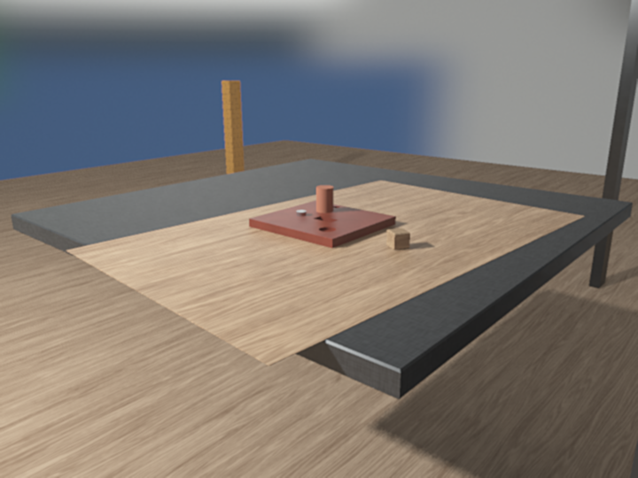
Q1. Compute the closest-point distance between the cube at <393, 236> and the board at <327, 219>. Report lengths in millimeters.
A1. 50

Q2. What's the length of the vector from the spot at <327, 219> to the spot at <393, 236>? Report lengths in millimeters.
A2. 152

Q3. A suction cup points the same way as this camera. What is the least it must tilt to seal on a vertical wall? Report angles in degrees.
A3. 17

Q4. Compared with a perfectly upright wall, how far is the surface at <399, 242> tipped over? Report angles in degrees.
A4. 0

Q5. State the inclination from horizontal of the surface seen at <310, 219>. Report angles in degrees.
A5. 1

